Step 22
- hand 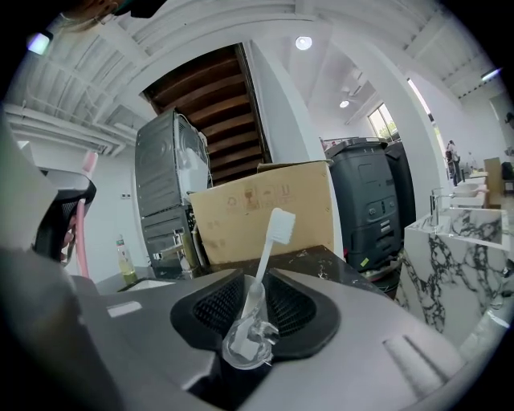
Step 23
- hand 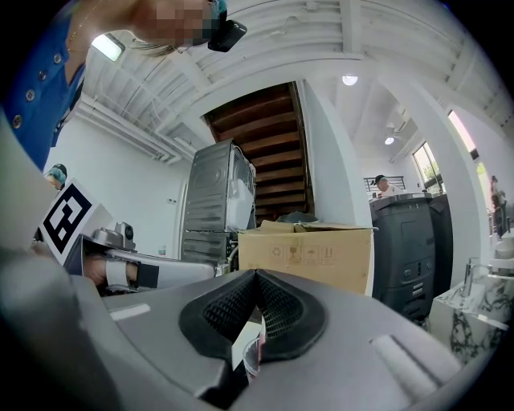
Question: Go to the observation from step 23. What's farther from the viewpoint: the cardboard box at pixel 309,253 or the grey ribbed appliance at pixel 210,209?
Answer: the grey ribbed appliance

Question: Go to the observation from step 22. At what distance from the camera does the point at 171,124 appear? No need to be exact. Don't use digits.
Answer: seventy-two centimetres

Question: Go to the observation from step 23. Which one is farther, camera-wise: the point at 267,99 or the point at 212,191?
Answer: the point at 267,99

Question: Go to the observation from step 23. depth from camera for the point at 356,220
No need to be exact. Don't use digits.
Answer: fifty-three centimetres

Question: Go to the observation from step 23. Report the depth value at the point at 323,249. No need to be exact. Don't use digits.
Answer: thirty-seven centimetres

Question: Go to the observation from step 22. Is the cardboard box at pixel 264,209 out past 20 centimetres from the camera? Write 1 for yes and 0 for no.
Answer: 1

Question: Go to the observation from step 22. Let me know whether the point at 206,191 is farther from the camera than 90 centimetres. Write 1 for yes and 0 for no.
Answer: 0

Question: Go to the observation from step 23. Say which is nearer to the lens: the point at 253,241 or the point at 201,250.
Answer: the point at 253,241

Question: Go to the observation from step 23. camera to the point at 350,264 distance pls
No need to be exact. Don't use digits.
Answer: thirty-four centimetres

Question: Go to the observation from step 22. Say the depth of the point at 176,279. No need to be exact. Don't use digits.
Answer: thirty-four centimetres

